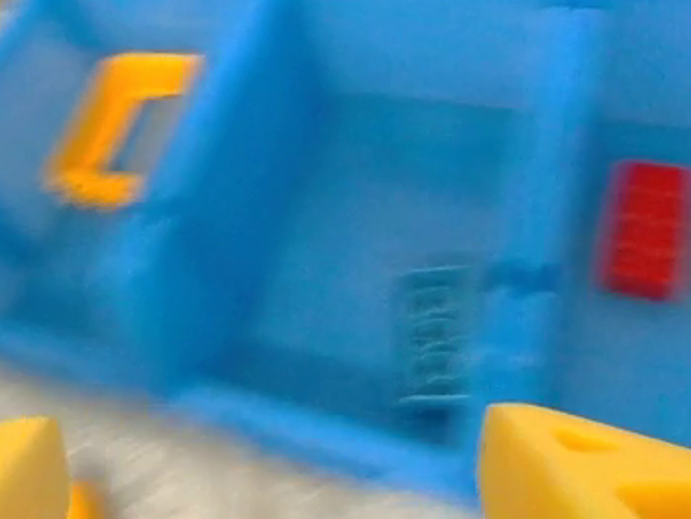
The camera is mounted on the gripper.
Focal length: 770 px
To be horizontally centred in the wrist-camera photo, does the red plastic brick at (x=650, y=195) need to move right or left?
left
Would the gripper fingertips overshoot the red plastic brick at (x=650, y=195) given a forward move of 0.5 m? (Y/N)
Y
